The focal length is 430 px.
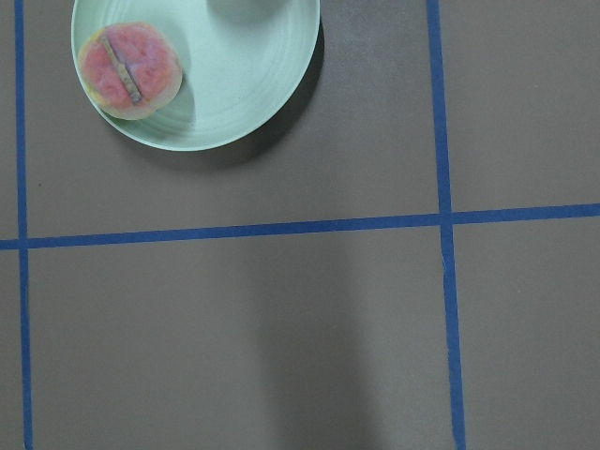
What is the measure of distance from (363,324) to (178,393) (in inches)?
7.25

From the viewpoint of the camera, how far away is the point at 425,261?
0.369m

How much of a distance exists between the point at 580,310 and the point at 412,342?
5.36 inches

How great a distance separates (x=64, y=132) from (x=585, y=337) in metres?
0.505

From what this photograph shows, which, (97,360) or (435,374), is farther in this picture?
(97,360)

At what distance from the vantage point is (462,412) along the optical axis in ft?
1.191

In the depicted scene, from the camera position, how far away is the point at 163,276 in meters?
0.407

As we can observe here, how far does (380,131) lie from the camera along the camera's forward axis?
377 millimetres

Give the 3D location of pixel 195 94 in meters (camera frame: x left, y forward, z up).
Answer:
(0.097, 0.399, 0.119)

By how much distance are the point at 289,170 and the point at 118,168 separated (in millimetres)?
167

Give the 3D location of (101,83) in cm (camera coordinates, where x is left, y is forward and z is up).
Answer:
(15.7, 34.2, 11.1)

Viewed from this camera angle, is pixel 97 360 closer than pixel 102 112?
No

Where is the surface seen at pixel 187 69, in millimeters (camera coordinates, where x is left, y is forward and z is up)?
(105, 401, 143)

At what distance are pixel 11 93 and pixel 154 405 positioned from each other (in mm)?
343

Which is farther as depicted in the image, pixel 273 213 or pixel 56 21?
pixel 56 21

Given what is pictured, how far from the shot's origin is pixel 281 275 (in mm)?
389

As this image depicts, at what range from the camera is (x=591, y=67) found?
35.0 centimetres

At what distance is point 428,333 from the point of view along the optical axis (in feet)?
1.209

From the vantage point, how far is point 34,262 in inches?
16.91

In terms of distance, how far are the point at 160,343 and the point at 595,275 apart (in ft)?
1.250

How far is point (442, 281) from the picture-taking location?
14.45 inches
